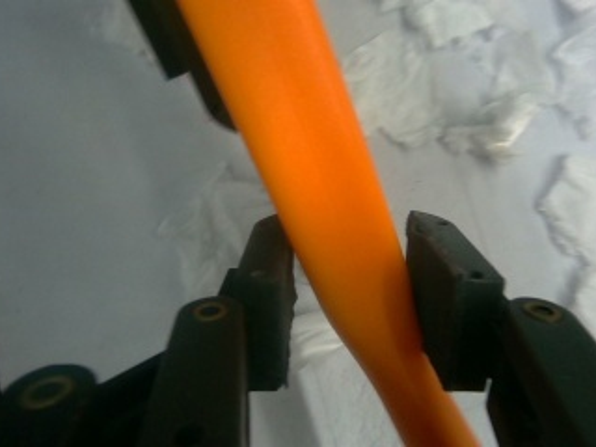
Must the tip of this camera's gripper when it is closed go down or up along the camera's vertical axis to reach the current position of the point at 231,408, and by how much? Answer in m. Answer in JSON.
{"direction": "down", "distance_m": 0.016}

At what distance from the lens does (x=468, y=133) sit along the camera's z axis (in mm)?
190

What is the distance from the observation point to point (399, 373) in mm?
88

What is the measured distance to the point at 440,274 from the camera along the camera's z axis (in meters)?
0.075

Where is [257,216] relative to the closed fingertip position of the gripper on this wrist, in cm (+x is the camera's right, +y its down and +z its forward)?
(-3.0, -0.9, 5.5)

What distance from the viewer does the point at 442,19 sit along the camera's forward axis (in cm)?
19.6

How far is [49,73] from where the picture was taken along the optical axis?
0.165 m

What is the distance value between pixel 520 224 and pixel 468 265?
139 millimetres

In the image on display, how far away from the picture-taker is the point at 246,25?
0.068 meters

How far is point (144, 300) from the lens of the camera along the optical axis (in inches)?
6.16

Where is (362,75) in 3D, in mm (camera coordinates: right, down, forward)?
(30, -68, 185)

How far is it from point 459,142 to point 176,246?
13.6cm

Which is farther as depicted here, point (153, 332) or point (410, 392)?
point (153, 332)

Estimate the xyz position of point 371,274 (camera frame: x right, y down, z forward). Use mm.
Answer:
(15, 10, 82)

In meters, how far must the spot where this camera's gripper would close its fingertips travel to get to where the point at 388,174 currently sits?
0.080

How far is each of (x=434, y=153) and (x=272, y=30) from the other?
13.7 cm

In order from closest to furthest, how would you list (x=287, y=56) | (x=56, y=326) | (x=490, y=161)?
(x=287, y=56) → (x=56, y=326) → (x=490, y=161)

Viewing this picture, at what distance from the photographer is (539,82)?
203 millimetres

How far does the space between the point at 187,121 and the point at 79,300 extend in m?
0.081

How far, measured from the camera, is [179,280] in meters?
0.159

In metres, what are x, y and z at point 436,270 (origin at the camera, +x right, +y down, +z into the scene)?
(0.027, 0.009, 0.077)

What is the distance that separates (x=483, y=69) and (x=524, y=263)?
0.098 meters

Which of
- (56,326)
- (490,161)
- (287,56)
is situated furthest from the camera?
(490,161)

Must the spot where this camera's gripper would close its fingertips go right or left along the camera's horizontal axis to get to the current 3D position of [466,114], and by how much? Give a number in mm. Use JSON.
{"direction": "right", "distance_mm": 68}

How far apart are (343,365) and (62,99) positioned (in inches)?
6.11

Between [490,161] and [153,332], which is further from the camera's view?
[490,161]

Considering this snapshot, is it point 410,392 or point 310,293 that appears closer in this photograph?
point 410,392
